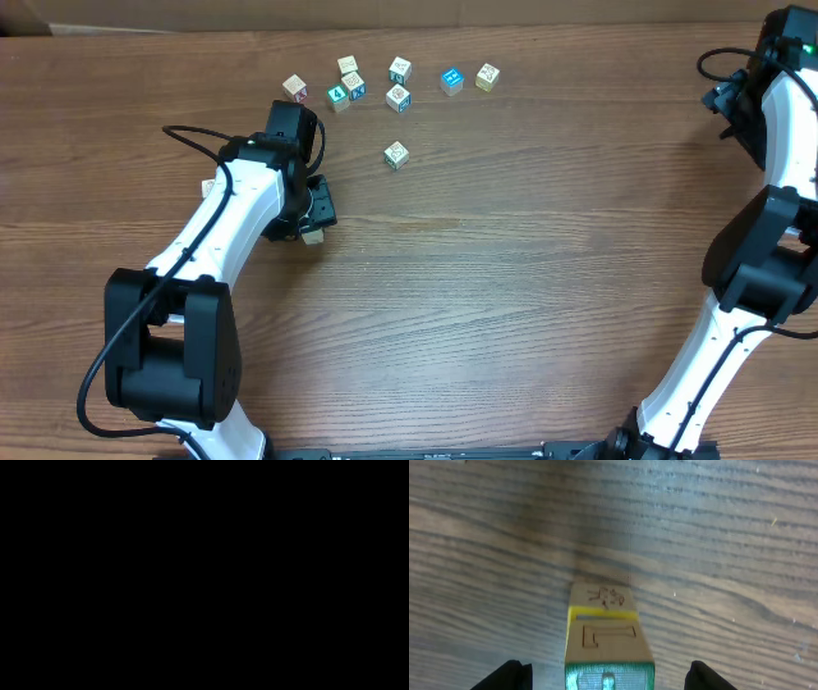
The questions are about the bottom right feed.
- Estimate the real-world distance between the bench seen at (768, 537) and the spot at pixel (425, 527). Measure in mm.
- 169 millimetres.
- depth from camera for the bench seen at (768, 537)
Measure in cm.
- 14.3 centimetres.
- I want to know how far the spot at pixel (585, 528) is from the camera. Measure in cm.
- 13.4 centimetres.
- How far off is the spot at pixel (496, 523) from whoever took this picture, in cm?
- 13.0 centimetres.
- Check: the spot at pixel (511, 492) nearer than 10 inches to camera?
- Yep.
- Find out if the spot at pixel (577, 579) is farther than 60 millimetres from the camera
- Yep.
